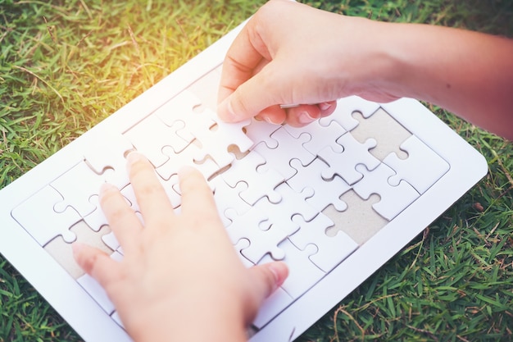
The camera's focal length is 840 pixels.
Determine whether the white puzzle piece at (384, 190) is positioned at a distance of less than 20 cm from the camera. Return a boolean.
=> false
Less than 20 cm from the camera: is that where the jigsaw puzzle at (251, 187) is? Return a boolean.
=> false
Can you tell how far the spot at pixel (248, 282) is from the camera in centimetres? Just the number.
=> 38.4
what is distance of the spot at pixel (437, 67) to the camera
Answer in centimetres. Just the number.
=> 38.9
The spot at pixel (412, 174) — depth in centimetres? Just the number.
=> 43.3
How far into the scene is the spot at pixel (438, 221), counting from the camera in centimetres? Just the number.
=> 43.8
Taking depth into account, what's the distance between the white puzzle piece at (384, 190) and the jigsaw puzzle at (251, 187) in centimetres? Just the number.
=> 6.9
